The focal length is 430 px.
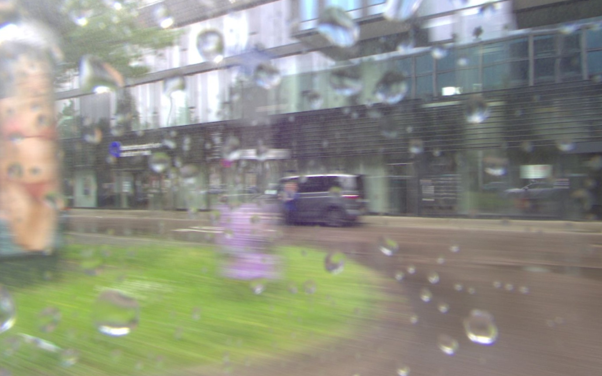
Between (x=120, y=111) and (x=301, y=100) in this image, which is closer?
(x=301, y=100)

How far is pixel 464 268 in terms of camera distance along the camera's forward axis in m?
7.99

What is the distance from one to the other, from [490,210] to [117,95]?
24408 millimetres

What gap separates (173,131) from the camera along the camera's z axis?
2655cm

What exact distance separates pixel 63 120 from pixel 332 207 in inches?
397

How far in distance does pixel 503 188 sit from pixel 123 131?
75.4 feet

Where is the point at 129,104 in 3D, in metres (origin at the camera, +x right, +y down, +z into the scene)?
(-11.45, -5.34, 28.73)

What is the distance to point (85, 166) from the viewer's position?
3111 cm

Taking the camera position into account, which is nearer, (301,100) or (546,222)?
(546,222)

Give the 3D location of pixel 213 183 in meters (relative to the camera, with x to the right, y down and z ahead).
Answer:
(-5.10, -0.23, 25.09)

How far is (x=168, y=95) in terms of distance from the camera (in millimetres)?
27170

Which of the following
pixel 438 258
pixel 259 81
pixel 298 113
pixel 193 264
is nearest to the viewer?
pixel 259 81

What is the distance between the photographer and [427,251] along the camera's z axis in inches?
405

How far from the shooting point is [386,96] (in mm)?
19707

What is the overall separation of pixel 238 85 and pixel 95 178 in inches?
1149

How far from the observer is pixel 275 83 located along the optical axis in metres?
5.40

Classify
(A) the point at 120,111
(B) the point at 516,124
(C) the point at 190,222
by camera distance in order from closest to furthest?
(B) the point at 516,124 < (C) the point at 190,222 < (A) the point at 120,111

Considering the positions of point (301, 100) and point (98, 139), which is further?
point (98, 139)

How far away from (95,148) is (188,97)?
940 cm

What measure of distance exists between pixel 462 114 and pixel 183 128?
52.3ft

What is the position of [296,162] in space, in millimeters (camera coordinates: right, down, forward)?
(-234, -1268, 22660)

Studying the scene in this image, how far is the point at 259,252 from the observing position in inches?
197

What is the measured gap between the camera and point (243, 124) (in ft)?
17.3
